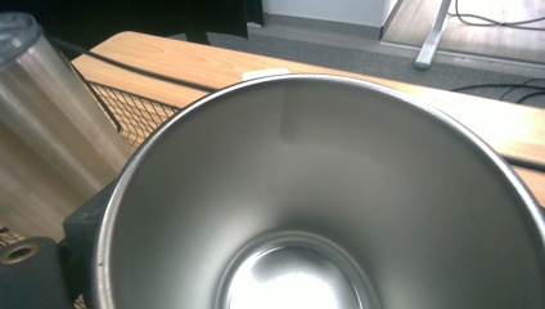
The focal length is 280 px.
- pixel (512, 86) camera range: 1.31m
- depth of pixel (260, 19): 1.84m
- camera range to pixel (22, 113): 0.13m
